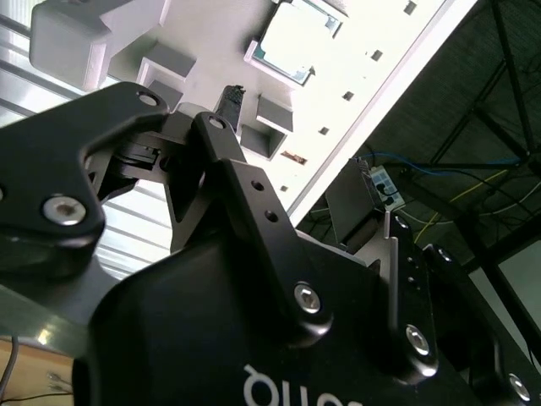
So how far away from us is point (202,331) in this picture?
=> Around 61 millimeters
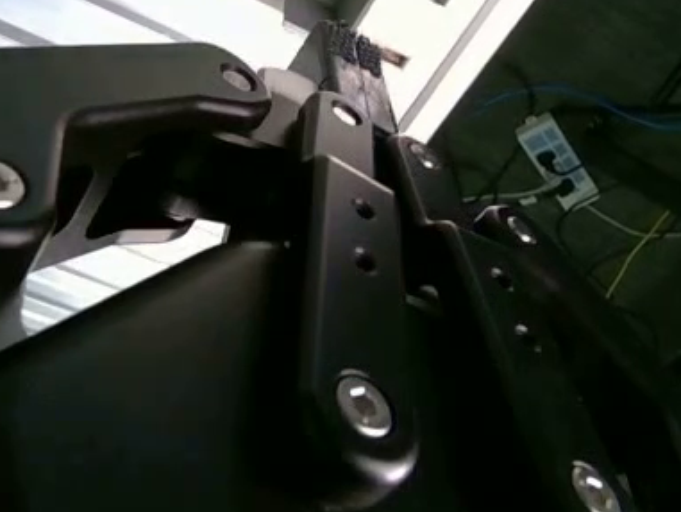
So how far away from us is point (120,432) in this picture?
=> Around 64 millimeters
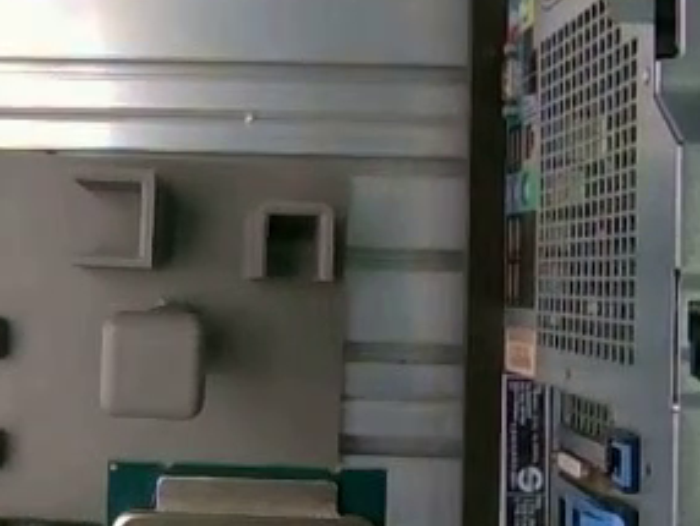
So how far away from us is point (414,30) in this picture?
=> Around 424 millimeters
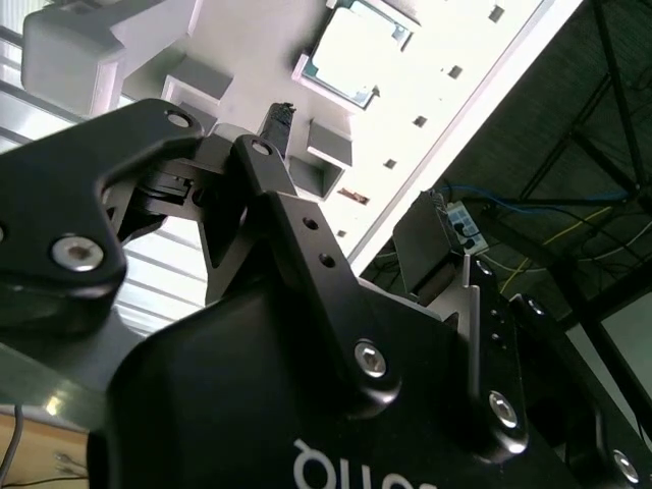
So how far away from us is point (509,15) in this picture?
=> Around 250 millimeters
